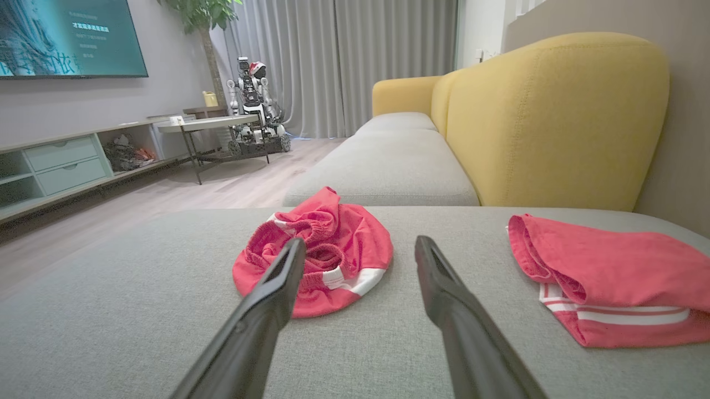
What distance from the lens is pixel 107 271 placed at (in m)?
0.407

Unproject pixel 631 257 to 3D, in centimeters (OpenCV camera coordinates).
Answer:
(29.1, 3.8, 27.7)

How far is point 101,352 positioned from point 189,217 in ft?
1.198

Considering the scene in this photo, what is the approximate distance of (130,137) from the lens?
2384 mm

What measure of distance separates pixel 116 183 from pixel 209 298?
2862mm

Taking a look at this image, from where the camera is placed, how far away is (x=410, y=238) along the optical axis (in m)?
0.404

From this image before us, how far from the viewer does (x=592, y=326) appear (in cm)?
23.6

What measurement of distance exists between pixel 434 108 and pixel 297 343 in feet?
8.146

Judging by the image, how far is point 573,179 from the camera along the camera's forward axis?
1.915 ft

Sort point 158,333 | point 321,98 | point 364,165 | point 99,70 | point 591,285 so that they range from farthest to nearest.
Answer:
point 321,98
point 99,70
point 364,165
point 158,333
point 591,285

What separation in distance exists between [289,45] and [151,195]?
2783 mm

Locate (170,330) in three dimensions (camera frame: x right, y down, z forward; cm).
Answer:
(-20.2, 11.8, 29.3)

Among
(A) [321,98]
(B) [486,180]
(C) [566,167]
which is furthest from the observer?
(A) [321,98]

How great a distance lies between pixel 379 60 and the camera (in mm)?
3535

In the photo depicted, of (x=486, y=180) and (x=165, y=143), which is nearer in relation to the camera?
(x=486, y=180)

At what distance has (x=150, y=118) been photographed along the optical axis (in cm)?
263.7

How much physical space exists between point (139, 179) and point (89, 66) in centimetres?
96.2

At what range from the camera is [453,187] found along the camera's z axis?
2.435 feet

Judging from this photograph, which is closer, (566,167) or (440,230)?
(440,230)

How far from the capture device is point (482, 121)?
78.1cm

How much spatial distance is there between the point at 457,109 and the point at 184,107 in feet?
10.266

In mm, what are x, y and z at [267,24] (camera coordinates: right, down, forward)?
(-1184, -2659, 3597)
